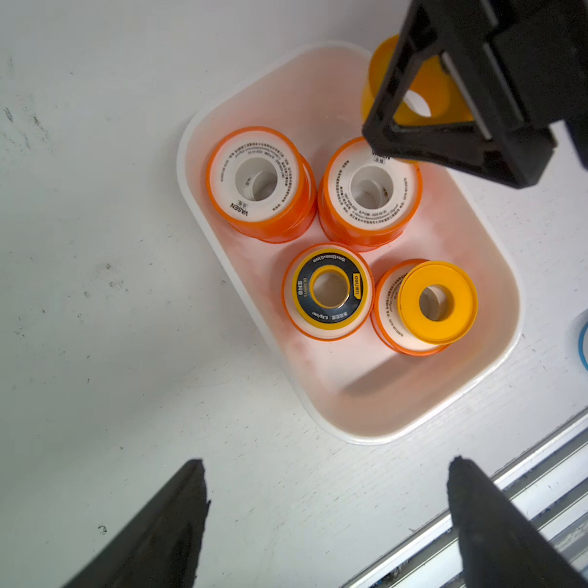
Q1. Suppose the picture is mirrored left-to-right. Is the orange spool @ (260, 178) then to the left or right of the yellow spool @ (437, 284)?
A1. right

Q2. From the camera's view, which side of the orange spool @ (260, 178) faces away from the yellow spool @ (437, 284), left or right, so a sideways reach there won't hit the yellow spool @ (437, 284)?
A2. left

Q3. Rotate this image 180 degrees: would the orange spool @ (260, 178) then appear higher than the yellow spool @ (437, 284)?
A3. no

